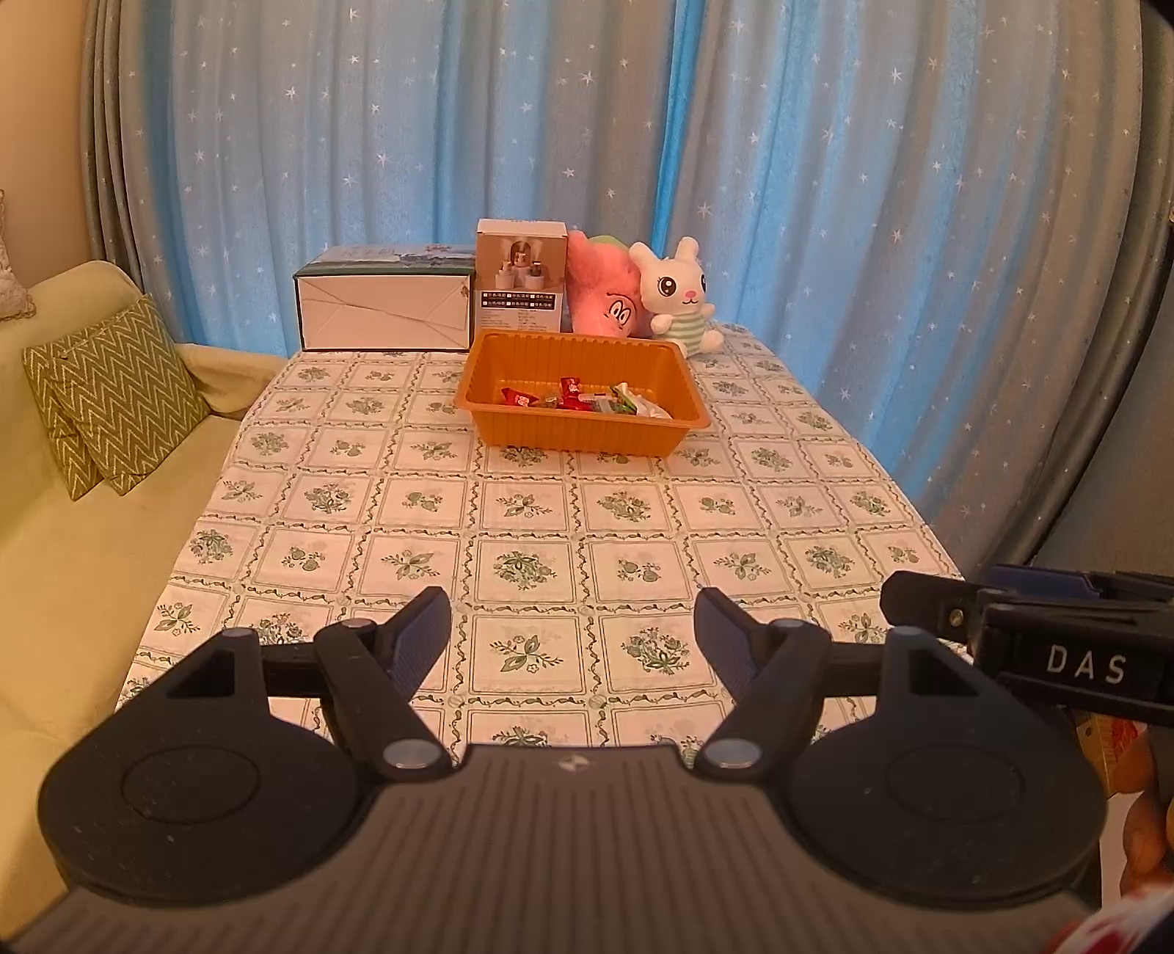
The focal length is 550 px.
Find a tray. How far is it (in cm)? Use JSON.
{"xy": [532, 362], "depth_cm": 73.7}
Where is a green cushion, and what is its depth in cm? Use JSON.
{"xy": [124, 385], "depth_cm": 94.1}
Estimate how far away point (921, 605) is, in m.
0.145
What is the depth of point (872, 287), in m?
0.967
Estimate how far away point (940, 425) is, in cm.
114.2
